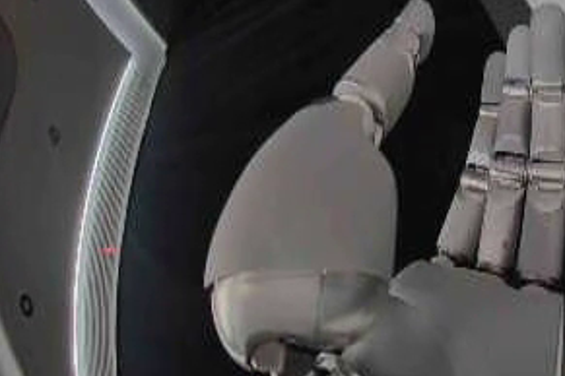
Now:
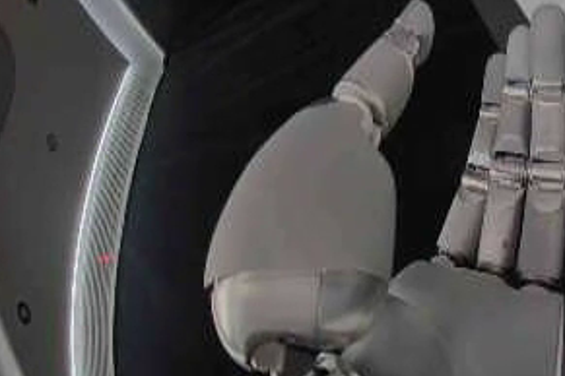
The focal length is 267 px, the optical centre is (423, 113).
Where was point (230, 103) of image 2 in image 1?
[233, 93]
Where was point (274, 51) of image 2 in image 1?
[277, 41]
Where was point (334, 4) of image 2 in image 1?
out of view
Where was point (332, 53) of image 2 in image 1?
[335, 42]
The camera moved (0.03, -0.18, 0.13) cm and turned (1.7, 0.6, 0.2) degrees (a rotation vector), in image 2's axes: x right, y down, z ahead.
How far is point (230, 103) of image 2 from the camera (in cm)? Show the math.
Match in image 1: (233, 93)
Lens distortion: too large to triangulate
Depth ≈ 94.1 cm
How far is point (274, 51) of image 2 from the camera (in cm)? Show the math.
Match in image 1: (277, 41)
Lens distortion: too large to triangulate
Depth ≈ 101.1 cm
